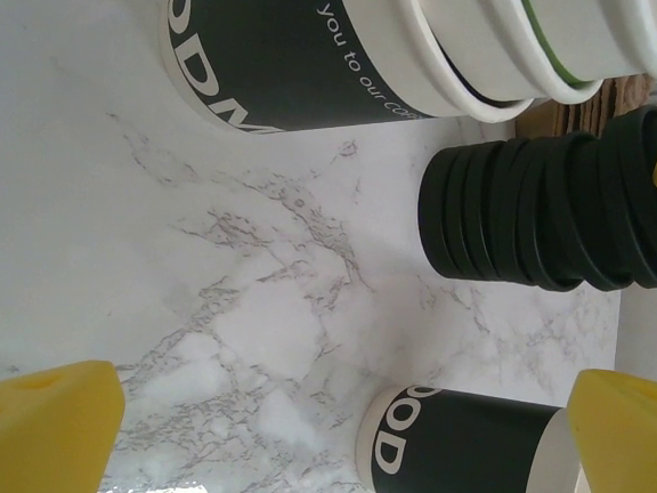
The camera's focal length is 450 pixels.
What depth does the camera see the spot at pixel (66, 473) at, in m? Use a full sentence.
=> The spot at pixel (66, 473) has a depth from the camera of 0.079 m.
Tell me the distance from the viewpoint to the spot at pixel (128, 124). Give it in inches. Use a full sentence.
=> From the viewpoint of this photo, the spot at pixel (128, 124) is 6.0 in away.
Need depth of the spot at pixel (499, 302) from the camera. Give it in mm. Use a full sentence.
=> Measured from the camera, the spot at pixel (499, 302) is 363 mm away.
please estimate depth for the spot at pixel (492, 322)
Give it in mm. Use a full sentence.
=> In this image, the depth of the spot at pixel (492, 322) is roughly 353 mm.
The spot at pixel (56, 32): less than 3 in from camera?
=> no
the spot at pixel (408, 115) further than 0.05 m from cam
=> yes
